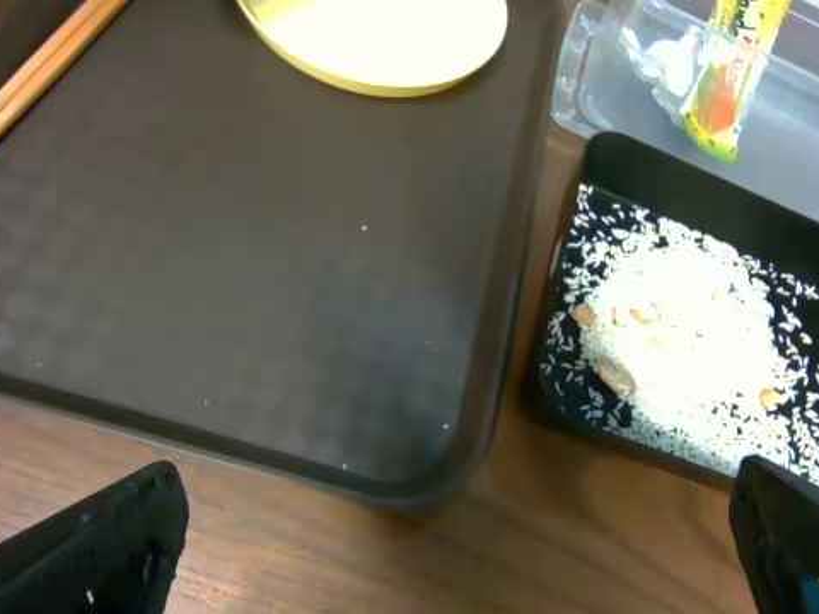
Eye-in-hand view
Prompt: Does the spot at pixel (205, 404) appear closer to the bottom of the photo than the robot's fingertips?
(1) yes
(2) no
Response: 2

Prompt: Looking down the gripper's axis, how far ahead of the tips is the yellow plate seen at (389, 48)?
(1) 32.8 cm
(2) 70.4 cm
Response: 1

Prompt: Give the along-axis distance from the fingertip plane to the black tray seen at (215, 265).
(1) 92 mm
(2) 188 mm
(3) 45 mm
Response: 2

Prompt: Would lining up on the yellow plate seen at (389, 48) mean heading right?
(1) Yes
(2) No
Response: 2

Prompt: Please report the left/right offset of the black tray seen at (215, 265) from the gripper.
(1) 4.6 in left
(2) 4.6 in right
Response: 1

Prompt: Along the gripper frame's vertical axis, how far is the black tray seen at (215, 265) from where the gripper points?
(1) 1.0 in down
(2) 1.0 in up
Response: 1

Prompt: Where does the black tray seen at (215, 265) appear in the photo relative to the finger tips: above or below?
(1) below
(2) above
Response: 2

